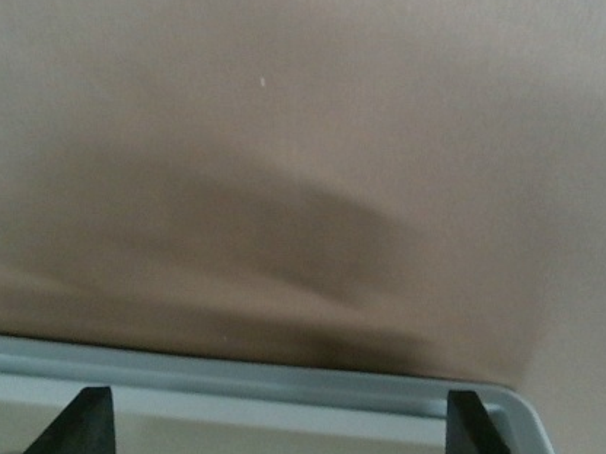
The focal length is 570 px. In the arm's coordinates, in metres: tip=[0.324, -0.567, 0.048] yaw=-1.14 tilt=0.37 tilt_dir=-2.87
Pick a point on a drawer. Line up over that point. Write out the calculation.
Drawer: at (283, 412)
Going straight down, the gripper lands at: (298, 302)
Offset right in the image ≈ -0.005 m
Offset up in the image ≈ -0.037 m
Image right, in the arm's axes = (cos(yaw), sin(yaw)) = (cos(-1.14), sin(-1.14)) = (0.418, -0.909)
Image up, in the arm's axes = (-sin(yaw), cos(yaw)) = (0.909, 0.418)
Move = offset right × image right + offset up × image up = -0.005 × (0.418, -0.909) + (-0.037) × (0.909, 0.418) = (-0.036, -0.011) m
New position = tip + move = (0.324, -0.567) + (-0.036, -0.011) = (0.288, -0.578) m
Length of the move = √((-0.036)² + (-0.011)²) = 0.038 m
Lined up before the move (within 0.02 m)? 0.038 ≥ 0.02, so no
